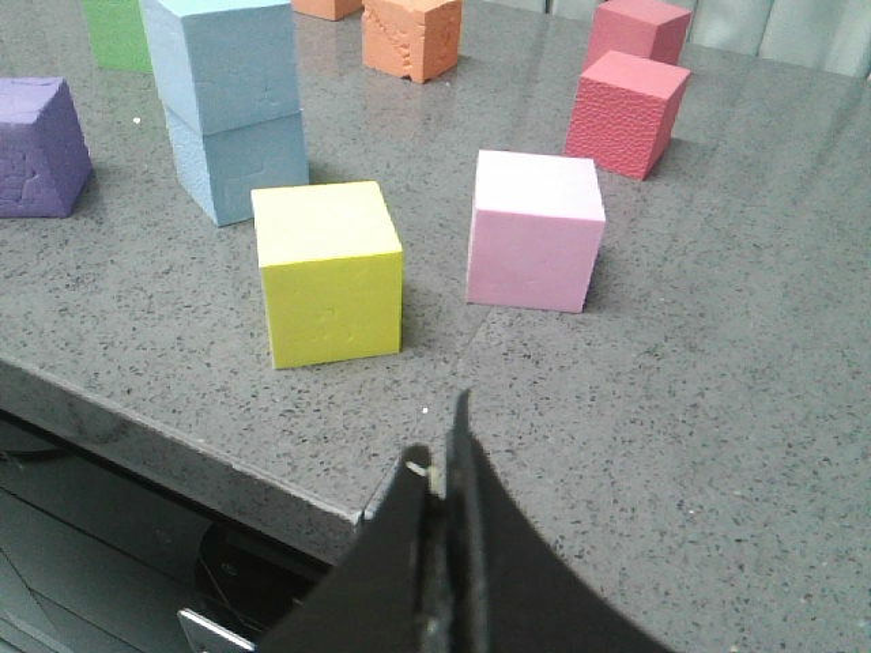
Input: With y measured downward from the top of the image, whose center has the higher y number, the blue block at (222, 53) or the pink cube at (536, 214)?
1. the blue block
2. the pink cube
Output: 2
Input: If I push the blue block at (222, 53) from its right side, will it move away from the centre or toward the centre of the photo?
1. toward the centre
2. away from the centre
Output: 2
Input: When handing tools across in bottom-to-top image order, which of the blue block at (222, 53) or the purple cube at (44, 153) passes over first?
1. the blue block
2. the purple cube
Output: 2
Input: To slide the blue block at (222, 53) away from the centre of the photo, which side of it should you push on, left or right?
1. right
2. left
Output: 1
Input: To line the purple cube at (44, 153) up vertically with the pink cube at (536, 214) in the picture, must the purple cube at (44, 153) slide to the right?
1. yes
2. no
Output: 1
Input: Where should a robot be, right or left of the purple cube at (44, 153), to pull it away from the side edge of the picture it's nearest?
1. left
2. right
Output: 2
